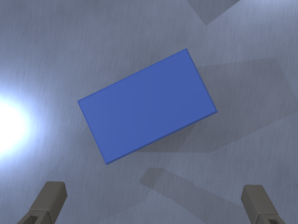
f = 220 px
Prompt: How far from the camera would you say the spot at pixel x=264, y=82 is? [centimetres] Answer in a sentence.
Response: From where the picture was taken, the spot at pixel x=264, y=82 is about 16.0 centimetres away.

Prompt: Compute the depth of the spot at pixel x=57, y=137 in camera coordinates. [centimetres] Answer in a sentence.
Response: The range from the camera to the spot at pixel x=57, y=137 is 17.1 centimetres.

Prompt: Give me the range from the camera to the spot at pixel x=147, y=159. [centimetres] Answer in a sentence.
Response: The camera is separated from the spot at pixel x=147, y=159 by 16.5 centimetres.

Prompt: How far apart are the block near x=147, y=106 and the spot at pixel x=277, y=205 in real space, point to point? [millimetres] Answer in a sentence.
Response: The block near x=147, y=106 and the spot at pixel x=277, y=205 are 122 millimetres apart.

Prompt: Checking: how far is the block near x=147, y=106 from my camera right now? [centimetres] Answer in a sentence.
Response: The distance from the camera to the block near x=147, y=106 is 11.6 centimetres.

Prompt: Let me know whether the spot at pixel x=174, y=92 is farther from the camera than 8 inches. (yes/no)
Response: No

